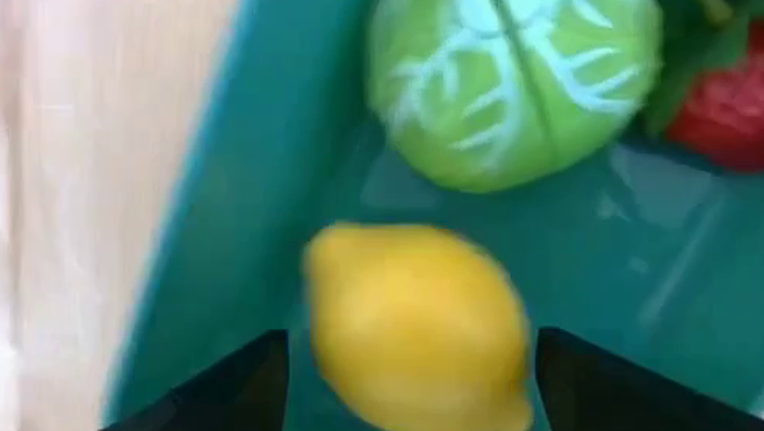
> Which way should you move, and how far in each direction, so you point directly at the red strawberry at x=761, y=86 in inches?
right: 2.5; up: 2.1
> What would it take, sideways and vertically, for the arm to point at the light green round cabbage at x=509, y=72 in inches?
right: 0.5; up: 2.2
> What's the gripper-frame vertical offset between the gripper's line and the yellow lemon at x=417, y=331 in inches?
up: 0.4
